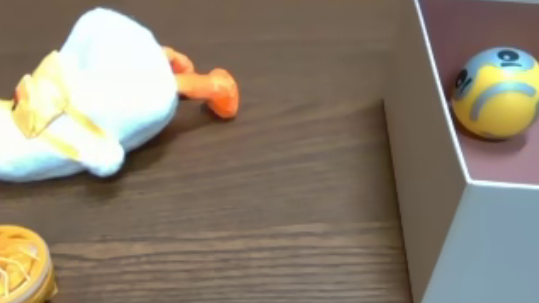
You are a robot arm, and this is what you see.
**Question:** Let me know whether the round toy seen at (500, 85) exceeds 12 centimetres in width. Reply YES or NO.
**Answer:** NO

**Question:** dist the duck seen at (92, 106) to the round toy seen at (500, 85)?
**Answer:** 24.0 centimetres

